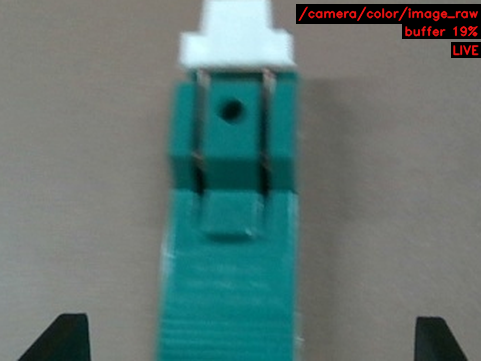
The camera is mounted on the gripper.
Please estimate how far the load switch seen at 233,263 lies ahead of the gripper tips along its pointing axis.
roughly 1.7 cm
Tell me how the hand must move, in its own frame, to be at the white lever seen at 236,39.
left by 0.7 cm / up by 9.4 cm / forward by 3.6 cm
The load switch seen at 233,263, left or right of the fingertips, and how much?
left by 0.7 cm
